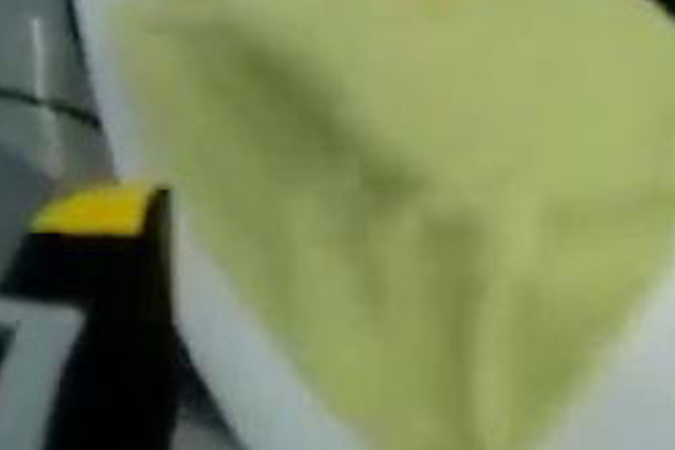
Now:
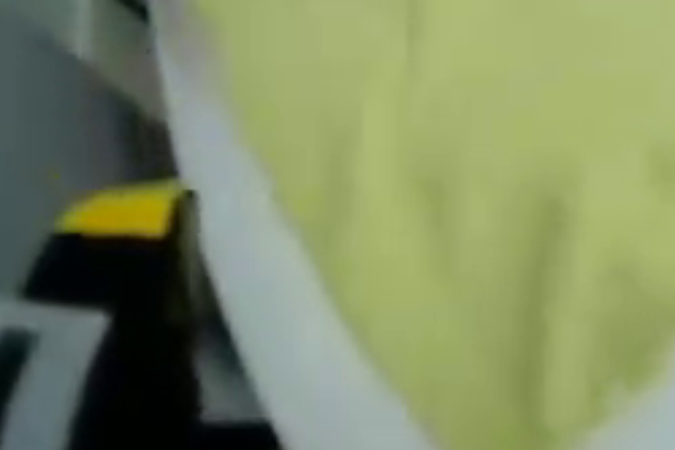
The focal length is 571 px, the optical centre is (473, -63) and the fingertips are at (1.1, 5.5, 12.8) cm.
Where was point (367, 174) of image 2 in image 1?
[305, 255]
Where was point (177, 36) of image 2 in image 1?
[129, 139]
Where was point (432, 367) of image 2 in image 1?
[381, 412]
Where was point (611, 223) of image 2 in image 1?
[520, 271]
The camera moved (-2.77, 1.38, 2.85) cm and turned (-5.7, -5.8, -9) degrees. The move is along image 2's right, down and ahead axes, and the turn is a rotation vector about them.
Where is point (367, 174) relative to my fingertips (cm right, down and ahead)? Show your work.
In image 1: (305, 255)
Lens distortion: too large to triangulate
Depth by eye ≈ 18.9 cm
Right of the camera ≈ -3.8 cm
Down from the camera ≈ 8.5 cm
From the fingertips = (right, down, depth) − fingertips = (-3.8, 8.5, 18.9) − (1.1, 5.5, 12.8) = (-4.9, 3.0, 6.1) cm
Between the fingers? no
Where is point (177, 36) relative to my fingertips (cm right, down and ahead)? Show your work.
In image 1: (129, 139)
Lens distortion: too large to triangulate
Depth by eye ≈ 25.4 cm
Right of the camera ≈ -14.8 cm
Down from the camera ≈ 4.9 cm
From the fingertips = (right, down, depth) − fingertips = (-14.8, 4.9, 25.4) − (1.1, 5.5, 12.8) = (-15.9, -0.6, 12.6) cm
Between the fingers? no
